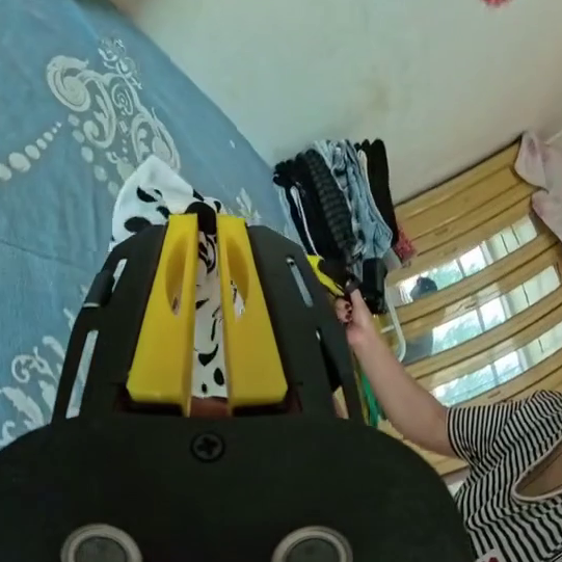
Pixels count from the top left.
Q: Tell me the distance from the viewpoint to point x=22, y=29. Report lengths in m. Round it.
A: 0.17
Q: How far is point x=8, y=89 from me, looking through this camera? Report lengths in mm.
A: 165
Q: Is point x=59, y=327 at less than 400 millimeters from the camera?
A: yes
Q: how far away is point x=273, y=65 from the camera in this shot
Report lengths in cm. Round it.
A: 75
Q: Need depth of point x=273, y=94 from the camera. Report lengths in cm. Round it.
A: 86
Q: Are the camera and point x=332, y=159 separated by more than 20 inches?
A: yes
